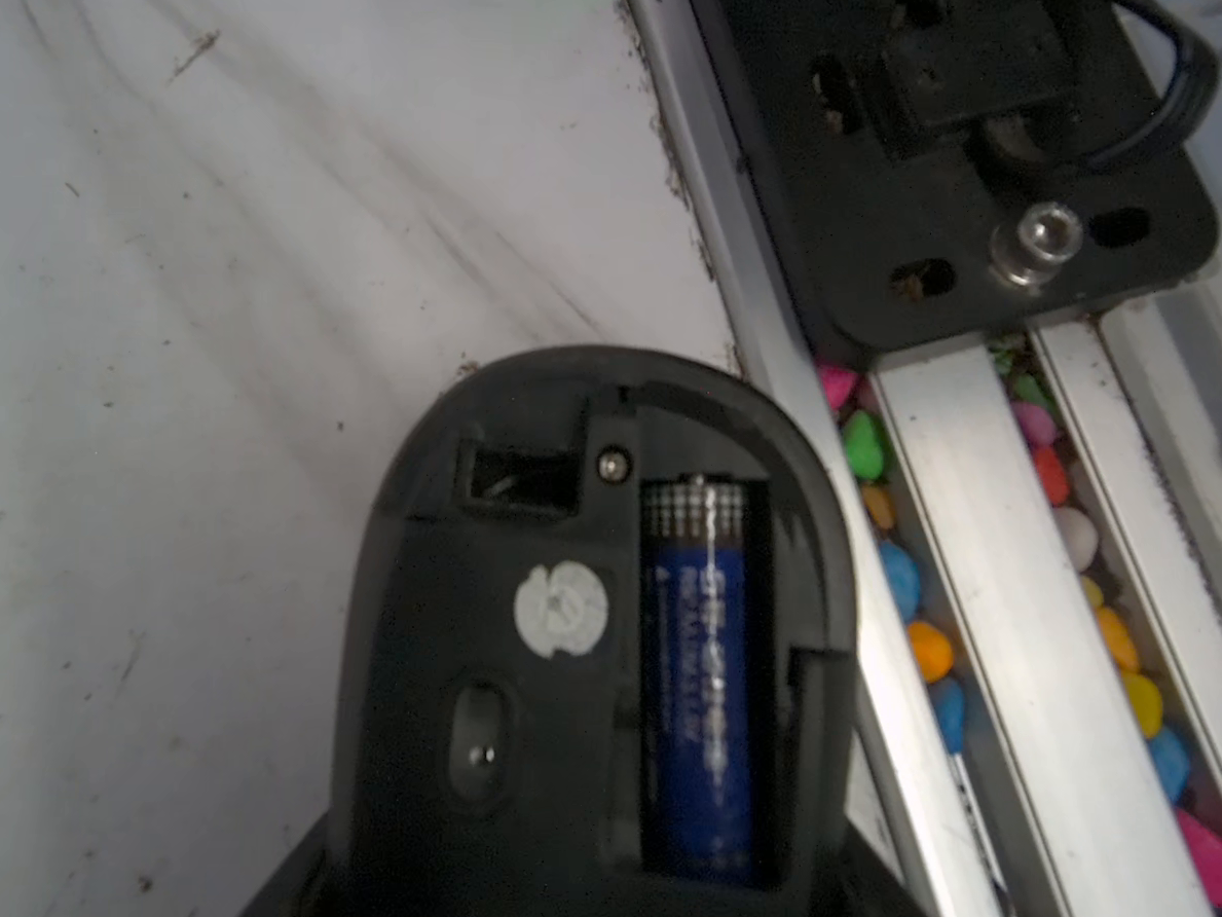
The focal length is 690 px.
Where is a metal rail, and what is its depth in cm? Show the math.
Location: (992, 593)
Opposite edges: (974, 767), (1129, 705)
Span in the image = sqrt((1129 - 974)^2 + (767 - 705)^2) = 167 px
Real span ≈ 2.6 cm
Distance from the camera = focal length * real span / span in the image = 690 * 2.6 / 167 = 10.7 cm
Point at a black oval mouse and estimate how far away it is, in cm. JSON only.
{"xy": [554, 617], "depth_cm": 7.0}
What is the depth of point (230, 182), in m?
0.13
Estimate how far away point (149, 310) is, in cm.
12.1
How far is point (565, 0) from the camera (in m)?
0.14
